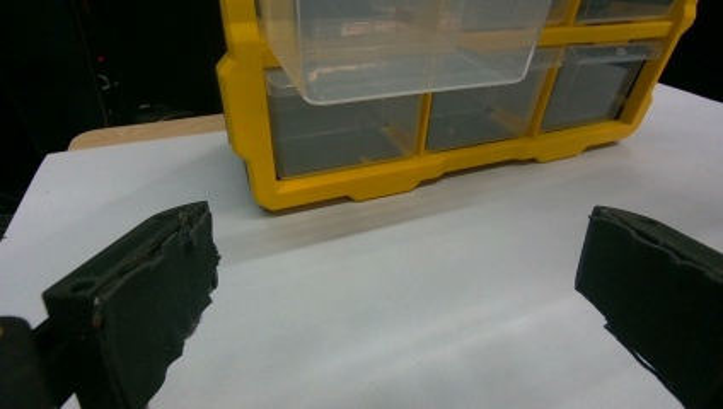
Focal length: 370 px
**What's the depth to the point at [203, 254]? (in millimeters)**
84 mm

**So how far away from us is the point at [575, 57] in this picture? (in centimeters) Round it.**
30 cm

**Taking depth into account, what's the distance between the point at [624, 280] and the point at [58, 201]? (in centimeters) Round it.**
36 cm

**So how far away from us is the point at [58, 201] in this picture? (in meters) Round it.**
0.28 m

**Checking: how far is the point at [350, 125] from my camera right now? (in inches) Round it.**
11 in

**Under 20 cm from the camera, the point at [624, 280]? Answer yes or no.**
yes

